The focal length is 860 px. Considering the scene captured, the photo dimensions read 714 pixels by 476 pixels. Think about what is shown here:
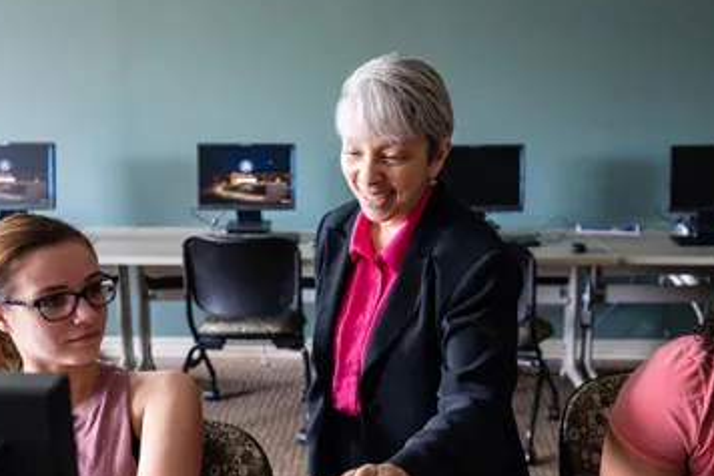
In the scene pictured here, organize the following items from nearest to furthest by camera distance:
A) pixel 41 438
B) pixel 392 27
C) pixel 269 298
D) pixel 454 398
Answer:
pixel 41 438, pixel 454 398, pixel 269 298, pixel 392 27

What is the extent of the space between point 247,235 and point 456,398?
2455 millimetres

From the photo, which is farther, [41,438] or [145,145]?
[145,145]

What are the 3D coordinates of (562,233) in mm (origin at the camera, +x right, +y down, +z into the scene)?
(1052, -18, 4357)

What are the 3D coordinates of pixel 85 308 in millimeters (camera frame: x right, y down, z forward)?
(-423, 111, 1349)

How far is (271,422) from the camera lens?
3.79m

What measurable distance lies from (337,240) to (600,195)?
3.26m

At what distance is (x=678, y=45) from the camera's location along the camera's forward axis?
4.36 m

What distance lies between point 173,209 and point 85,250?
3.29m

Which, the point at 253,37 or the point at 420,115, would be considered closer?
the point at 420,115

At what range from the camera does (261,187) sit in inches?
171

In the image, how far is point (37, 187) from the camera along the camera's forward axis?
437 cm

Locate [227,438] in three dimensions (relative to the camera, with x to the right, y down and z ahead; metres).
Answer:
(-0.21, 0.33, 1.38)

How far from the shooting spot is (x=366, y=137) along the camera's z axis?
1.37 meters

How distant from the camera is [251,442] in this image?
1.38m

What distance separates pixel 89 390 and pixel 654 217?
3.74 m

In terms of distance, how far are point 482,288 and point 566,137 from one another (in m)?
3.31

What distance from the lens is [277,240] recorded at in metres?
3.56

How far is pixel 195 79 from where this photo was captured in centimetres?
451

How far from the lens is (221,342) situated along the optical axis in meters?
3.85

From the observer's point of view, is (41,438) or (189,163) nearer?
(41,438)

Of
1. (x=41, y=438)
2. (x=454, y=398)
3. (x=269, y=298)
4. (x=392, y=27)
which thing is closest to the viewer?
(x=41, y=438)

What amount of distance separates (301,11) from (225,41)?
1.38 ft
